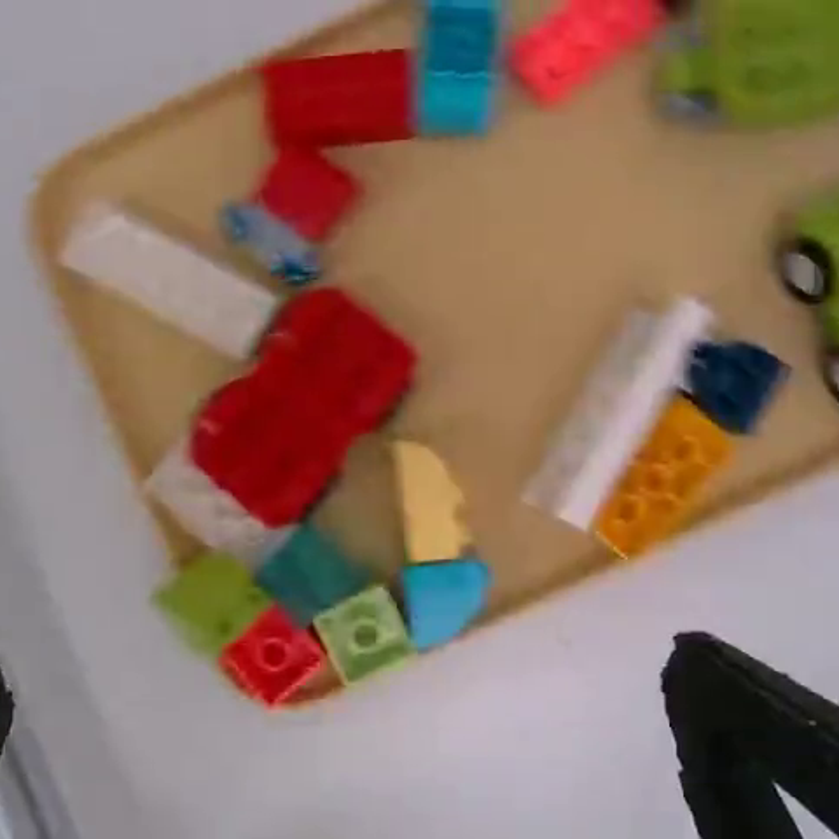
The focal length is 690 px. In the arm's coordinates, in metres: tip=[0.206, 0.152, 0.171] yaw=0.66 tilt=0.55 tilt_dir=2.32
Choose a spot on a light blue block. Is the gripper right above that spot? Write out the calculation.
Light blue block: pixel (446, 600)
Going straight down, the gripper lands at: (363, 549)
Gap right in the picture ≈ 0.033 m
Gap up in the picture ≈ -0.017 m
Picture right, in the arm's axes = (cos(yaw), sin(yaw)) = (cos(0.66), sin(0.66)) = (0.790, 0.613)
Picture up, in the arm's axes = (-sin(yaw), cos(yaw)) = (-0.613, 0.790)
Move = gap right × picture right + gap up × picture up = 0.033 × (0.790, 0.613) + (-0.017) × (-0.613, 0.790) = (0.036, 0.007) m
Goal = tip + move = (0.206, 0.152) + (0.036, 0.007) = (0.242, 0.159) m
Distance to move = √(0.036² + 0.007²) = 0.037 m
Lined up (within 0.02 m)? 0.037 ≥ 0.02, so no
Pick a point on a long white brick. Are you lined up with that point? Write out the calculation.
Long white brick: pixel (619, 415)
Going straight down, the gripper lands at: (363, 549)
Gap right in the picture ≈ 0.097 m
Gap up in the picture ≈ 0.054 m
Picture right, in the arm's axes = (cos(yaw), sin(yaw)) = (cos(0.66), sin(0.66)) = (0.790, 0.613)
Picture up, in the arm's axes = (-sin(yaw), cos(yaw)) = (-0.613, 0.790)
Move = gap right × picture right + gap up × picture up = 0.097 × (0.790, 0.613) + 0.054 × (-0.613, 0.790) = (0.044, 0.102) m
Goal = tip + move = (0.206, 0.152) + (0.044, 0.102) = (0.250, 0.254) m
Distance to move = √(0.044² + 0.102²) = 0.111 m
Lined up (within 0.02 m)? 0.111 ≥ 0.02, so no
